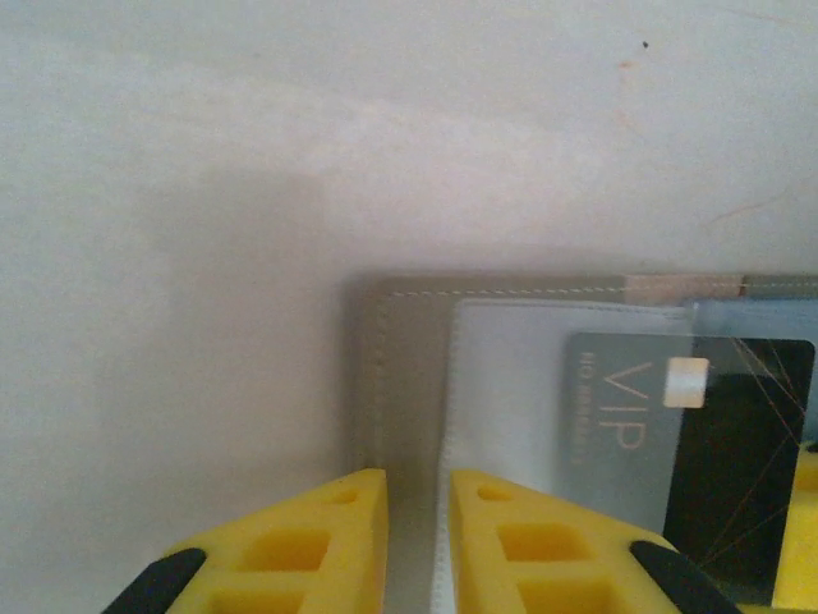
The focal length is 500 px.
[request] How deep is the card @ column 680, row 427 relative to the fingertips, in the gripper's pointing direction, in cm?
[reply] roughly 2 cm
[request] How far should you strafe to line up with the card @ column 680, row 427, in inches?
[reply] 2 in to the right
